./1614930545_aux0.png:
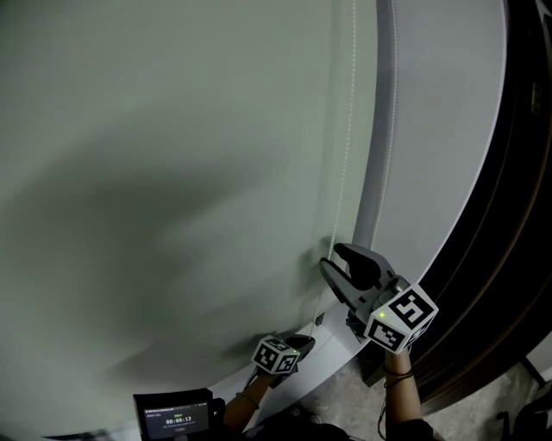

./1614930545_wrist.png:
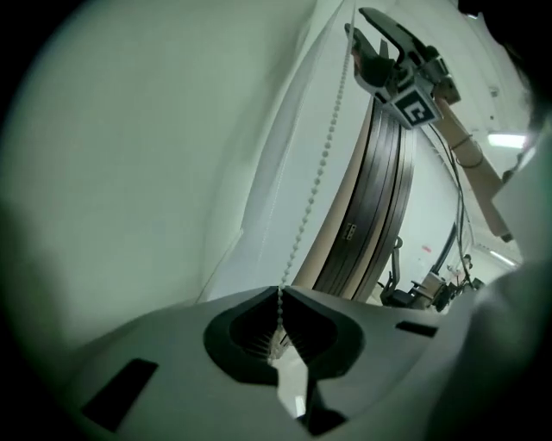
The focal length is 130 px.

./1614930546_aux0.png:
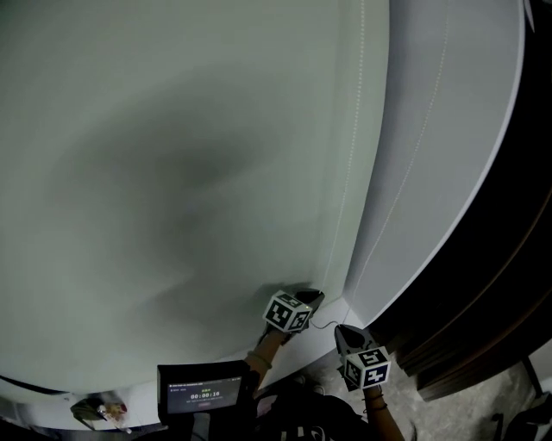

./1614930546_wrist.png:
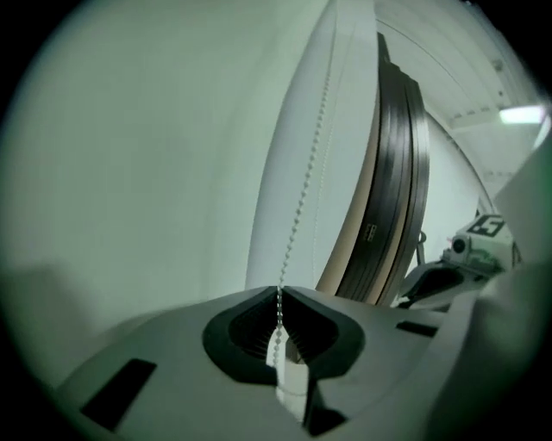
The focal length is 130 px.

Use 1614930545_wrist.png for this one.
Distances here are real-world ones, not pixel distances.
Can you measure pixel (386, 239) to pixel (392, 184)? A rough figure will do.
30 centimetres
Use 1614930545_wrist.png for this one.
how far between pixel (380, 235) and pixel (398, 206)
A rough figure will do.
19 centimetres
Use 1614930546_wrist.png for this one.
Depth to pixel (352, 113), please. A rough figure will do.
23 centimetres
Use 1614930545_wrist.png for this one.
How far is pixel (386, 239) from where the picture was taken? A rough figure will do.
60 centimetres
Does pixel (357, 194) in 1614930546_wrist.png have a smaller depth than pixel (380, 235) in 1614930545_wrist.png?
yes
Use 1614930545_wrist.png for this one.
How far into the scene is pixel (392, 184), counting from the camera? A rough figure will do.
50 centimetres
